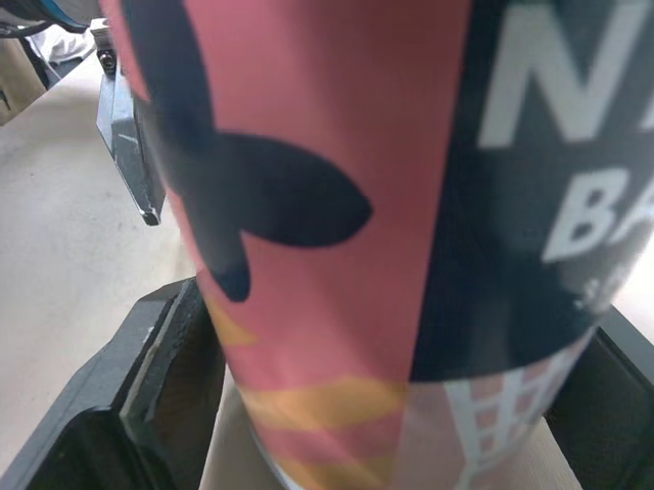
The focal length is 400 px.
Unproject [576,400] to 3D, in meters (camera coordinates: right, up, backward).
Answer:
(0.043, -0.027, -0.068)

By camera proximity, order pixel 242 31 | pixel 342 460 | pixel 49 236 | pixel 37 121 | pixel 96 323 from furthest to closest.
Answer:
pixel 37 121
pixel 49 236
pixel 96 323
pixel 342 460
pixel 242 31

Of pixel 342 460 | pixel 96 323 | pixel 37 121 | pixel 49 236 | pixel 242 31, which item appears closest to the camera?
pixel 242 31

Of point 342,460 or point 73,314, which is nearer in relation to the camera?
point 342,460

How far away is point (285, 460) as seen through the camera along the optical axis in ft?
0.225

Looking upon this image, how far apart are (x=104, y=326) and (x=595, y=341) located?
11.4 cm

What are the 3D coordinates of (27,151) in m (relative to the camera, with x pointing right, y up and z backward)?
(-0.147, 0.046, -0.191)

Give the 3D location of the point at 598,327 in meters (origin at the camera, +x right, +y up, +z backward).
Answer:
(0.045, -0.014, -0.066)

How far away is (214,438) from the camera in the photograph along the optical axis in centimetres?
8.4

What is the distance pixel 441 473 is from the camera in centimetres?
6.1

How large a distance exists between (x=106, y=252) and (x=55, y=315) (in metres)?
0.027

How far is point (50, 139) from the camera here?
20.2cm

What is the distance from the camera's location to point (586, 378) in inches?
2.62

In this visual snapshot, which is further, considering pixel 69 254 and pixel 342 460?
pixel 69 254

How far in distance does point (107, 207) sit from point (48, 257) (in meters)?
0.030

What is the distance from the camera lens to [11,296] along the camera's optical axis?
0.383 feet

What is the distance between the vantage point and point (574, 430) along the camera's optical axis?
6.9cm

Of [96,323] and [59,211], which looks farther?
[59,211]

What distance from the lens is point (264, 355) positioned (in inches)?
2.20

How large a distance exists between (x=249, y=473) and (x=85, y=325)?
6.3 centimetres

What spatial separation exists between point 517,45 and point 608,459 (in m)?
0.065

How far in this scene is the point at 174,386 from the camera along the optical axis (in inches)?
2.39
